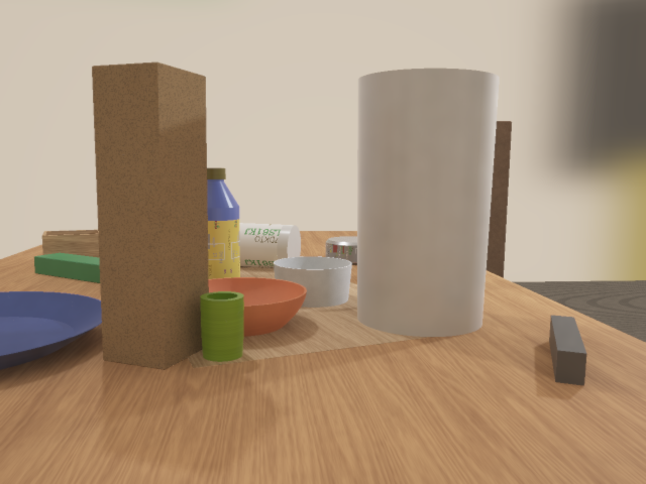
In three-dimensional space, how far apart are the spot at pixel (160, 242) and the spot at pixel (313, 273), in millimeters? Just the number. 221
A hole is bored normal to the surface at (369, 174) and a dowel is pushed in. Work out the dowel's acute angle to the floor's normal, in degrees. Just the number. 89
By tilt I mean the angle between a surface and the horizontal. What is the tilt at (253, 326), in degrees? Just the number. 51
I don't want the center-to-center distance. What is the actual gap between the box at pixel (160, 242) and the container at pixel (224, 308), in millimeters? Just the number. 5
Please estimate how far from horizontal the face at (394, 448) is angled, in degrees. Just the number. 0
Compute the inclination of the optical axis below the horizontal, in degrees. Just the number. 7
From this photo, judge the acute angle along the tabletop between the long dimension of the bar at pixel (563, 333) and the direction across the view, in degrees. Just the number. 71
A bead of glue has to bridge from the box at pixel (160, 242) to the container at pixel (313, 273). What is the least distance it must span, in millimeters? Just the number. 148
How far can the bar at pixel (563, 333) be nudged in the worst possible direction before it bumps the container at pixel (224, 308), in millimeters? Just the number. 228
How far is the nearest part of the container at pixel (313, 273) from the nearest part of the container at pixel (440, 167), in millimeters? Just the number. 29
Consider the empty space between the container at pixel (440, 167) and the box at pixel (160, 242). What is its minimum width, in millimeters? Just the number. 144
